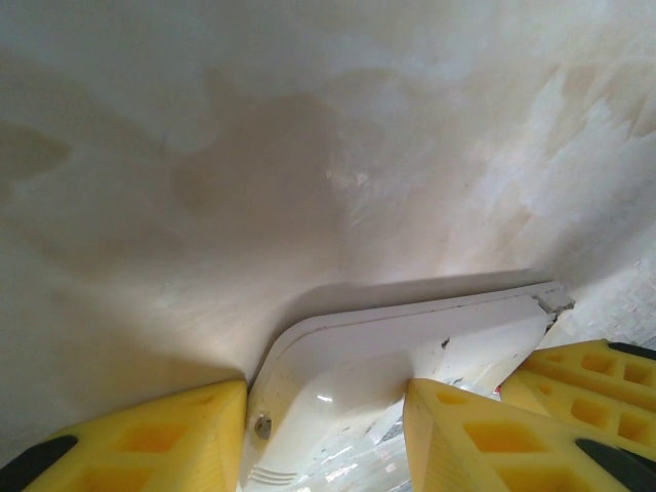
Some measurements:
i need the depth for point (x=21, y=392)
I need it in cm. approx. 6.0 cm
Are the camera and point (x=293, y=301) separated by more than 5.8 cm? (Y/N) Y
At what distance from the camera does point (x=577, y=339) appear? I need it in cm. approx. 25.5 cm
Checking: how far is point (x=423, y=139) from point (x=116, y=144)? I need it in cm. approx. 4.7 cm
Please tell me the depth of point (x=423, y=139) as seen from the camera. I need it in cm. approx. 6.8 cm
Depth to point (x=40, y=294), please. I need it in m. approx. 0.051 m
